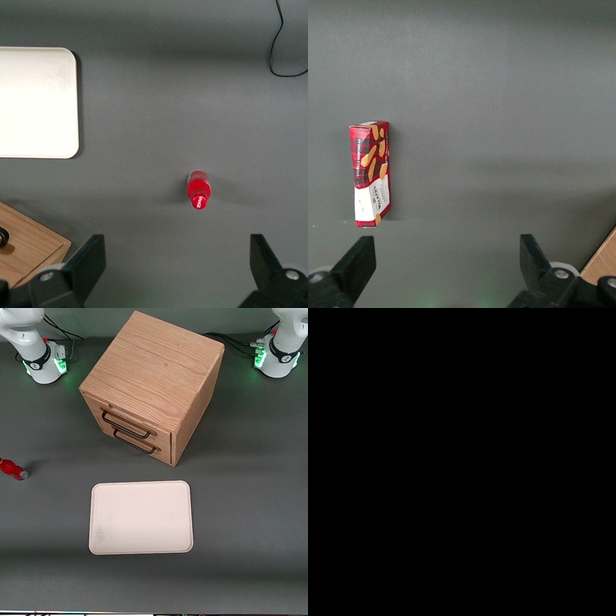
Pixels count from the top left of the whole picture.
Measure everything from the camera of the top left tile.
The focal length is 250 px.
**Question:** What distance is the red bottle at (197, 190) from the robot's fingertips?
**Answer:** 321 mm

